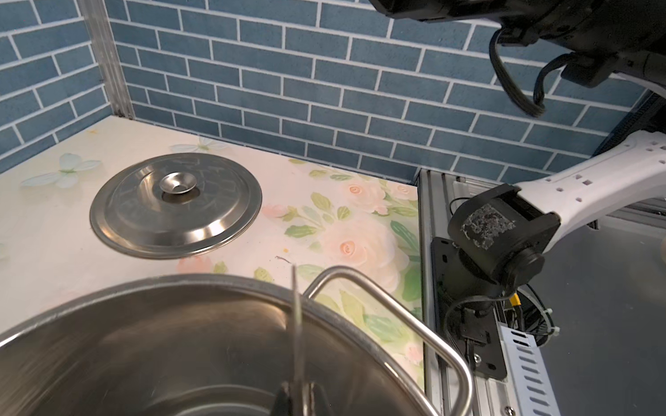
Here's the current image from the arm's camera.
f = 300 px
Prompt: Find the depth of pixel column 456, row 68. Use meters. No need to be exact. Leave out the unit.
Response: 0.54

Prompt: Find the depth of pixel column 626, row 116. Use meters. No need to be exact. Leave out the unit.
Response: 0.55

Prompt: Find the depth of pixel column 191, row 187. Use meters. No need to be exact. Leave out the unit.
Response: 0.45

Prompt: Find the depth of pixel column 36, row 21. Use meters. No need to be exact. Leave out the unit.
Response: 0.47

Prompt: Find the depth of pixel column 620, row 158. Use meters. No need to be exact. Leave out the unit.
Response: 0.35

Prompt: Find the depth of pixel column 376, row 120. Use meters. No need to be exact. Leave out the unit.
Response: 0.61

